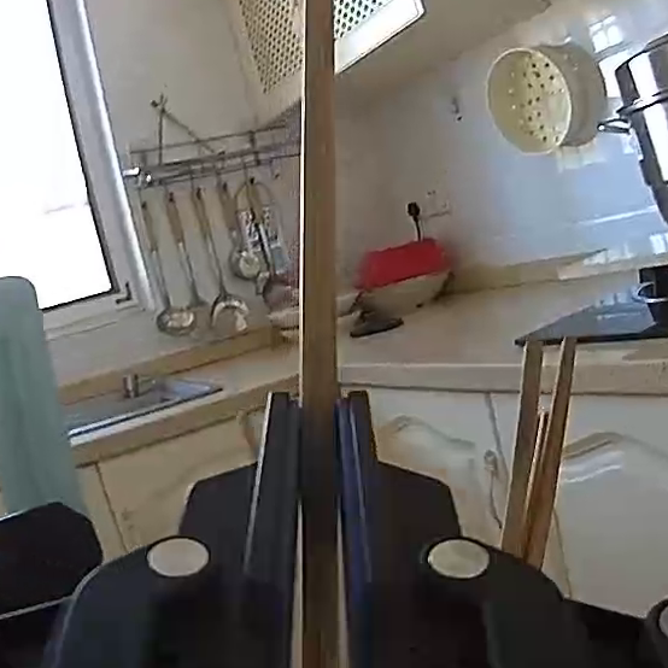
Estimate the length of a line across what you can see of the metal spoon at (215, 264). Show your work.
Physical size ≈ 36.8 cm
Opposite edges: (196, 186), (233, 332)
Size in pixels = √((233 - 196)² + (332 - 186)²) = 151 px
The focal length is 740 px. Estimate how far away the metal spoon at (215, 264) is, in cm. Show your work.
Distance from the camera = focal length × physical size / size in pixels = 740 × 36.8 / 151 = 180.3 cm
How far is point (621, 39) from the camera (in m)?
1.26
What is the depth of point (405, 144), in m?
1.91
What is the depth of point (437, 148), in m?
1.81
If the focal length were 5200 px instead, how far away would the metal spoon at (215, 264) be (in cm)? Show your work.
Distance from the camera = focal length × physical size / size in pixels = 5200 × 36.8 / 151 = 1267.3 cm
